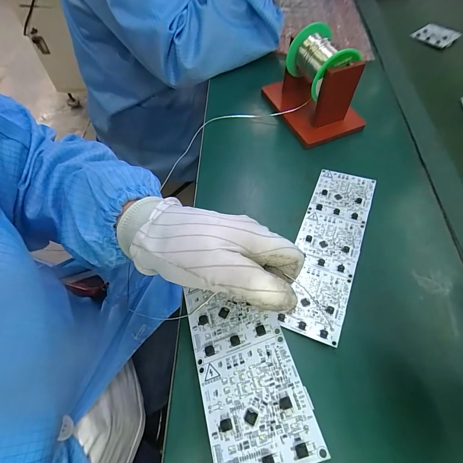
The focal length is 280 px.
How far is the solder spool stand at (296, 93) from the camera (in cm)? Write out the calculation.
Edge pixels: (261, 90), (355, 90)
True size ≈ 12.9 cm
Size in pixels = 355 − 261 = 94 px
Depth = focal length × true size / size in pixels = 280 × 12.9 / 94 = 38.4 cm
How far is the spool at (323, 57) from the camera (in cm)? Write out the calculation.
Edge pixels: (311, 98), (360, 53)
True size ≈ 8.8 cm
Size in pixels = √((360 − 311)² + (98 − 53)²) = 67 px
Depth = focal length × true size / size in pixels = 280 × 8.8 / 67 = 36.8 cm
